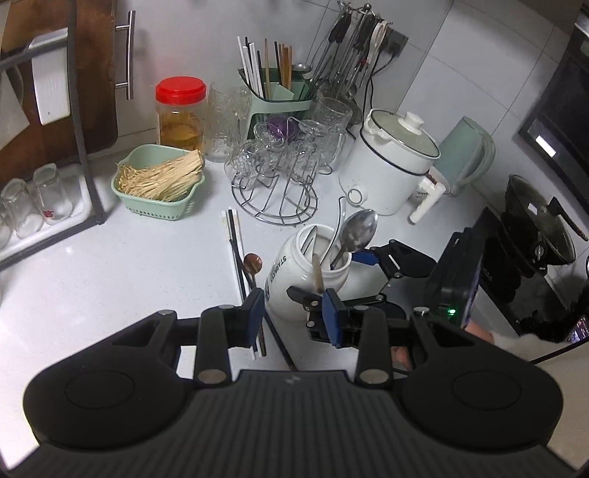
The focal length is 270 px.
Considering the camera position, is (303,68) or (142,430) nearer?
(142,430)

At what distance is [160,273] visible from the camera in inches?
13.99

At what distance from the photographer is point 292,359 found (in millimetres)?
335

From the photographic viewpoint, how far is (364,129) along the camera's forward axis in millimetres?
524

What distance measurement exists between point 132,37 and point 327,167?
0.510 metres

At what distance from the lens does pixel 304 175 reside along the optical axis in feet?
1.759

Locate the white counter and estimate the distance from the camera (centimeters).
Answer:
[110,265], 33.3 centimeters

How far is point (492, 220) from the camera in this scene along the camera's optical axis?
2.588ft

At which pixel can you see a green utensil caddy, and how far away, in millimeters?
(280, 104), 507 millimeters

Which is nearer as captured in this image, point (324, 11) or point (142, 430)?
point (142, 430)

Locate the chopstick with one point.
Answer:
(317, 270)

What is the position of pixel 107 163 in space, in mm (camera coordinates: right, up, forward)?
(-371, 137, 447)

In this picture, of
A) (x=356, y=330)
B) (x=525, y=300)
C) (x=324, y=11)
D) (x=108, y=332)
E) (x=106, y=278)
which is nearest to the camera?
(x=356, y=330)

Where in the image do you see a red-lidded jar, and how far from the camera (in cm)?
(180, 110), 40.3 cm

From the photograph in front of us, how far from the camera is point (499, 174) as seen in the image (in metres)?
0.838

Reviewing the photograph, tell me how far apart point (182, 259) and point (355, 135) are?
2.066 feet

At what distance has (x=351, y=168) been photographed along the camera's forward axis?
1.863ft

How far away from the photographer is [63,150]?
302 millimetres

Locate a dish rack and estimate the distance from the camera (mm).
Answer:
[81,147], 258 mm

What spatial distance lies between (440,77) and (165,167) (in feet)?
3.471

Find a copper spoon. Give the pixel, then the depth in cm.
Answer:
(252, 263), 40.4 cm

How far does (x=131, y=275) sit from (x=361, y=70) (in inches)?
25.55

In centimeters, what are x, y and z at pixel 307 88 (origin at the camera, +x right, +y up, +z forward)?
(3.3, 33.4, 58.1)
